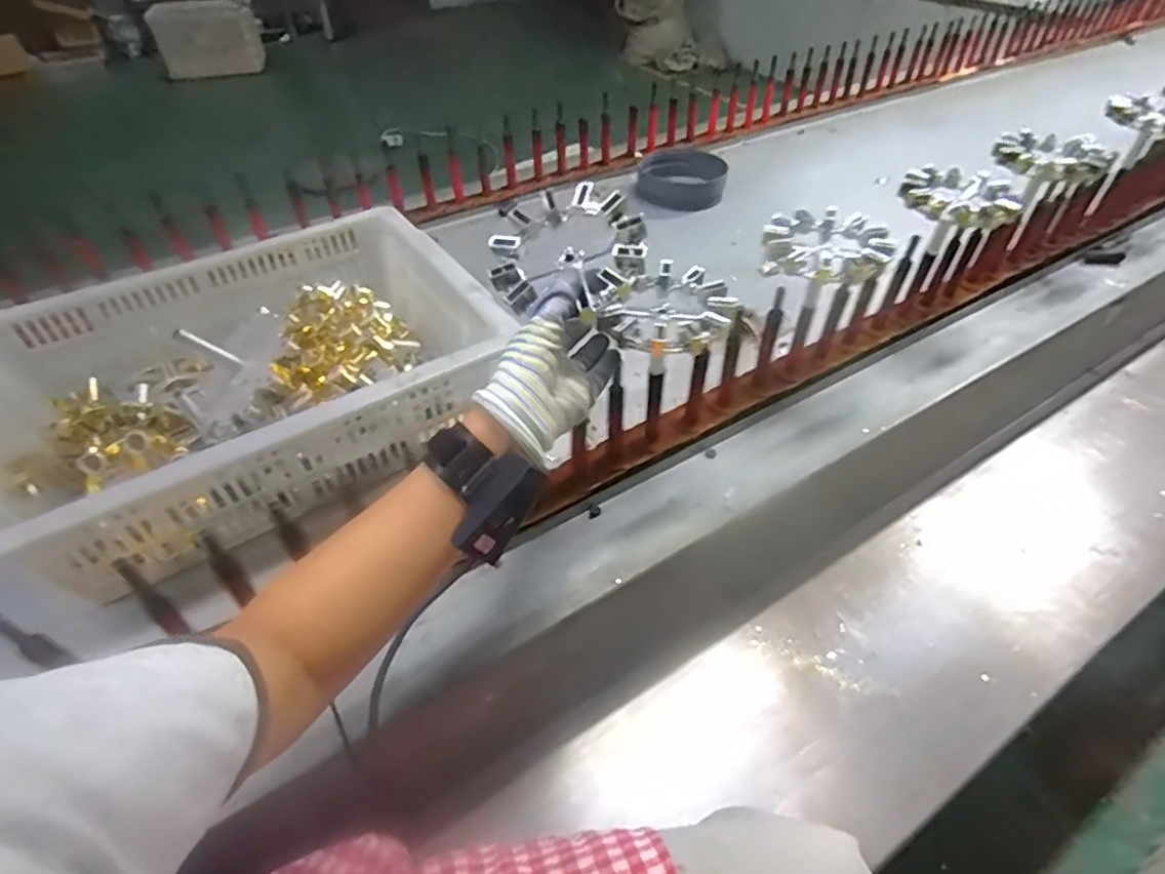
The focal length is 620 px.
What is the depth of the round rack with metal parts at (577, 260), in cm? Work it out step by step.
Endpoints: (489, 276), (627, 199)
True size: about 12.6 cm
Size in the image = sqrt((627 - 489)^2 + (276 - 199)^2) = 158 px
Depth = focal length * true size / size in the image = 620 * 12.6 / 158 = 49.4 cm
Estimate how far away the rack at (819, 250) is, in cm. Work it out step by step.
Endpoints: (761, 245), (896, 245)
True size: about 14.1 cm
Size in the image = 896 - 761 = 135 px
Depth = focal length * true size / size in the image = 620 * 14.1 / 135 = 64.8 cm
